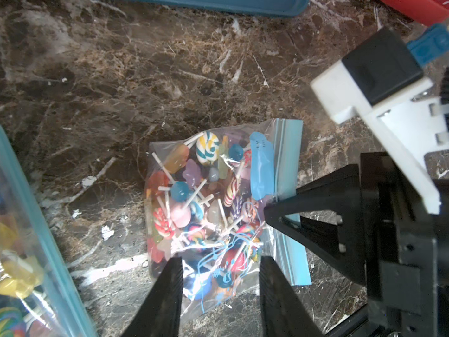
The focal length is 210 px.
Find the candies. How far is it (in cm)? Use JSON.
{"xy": [208, 153], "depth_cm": 16.9}
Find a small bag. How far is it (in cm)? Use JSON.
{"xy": [215, 196], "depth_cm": 17.4}
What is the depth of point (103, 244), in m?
0.162
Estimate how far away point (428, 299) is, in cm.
10.1
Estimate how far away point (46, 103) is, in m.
0.148
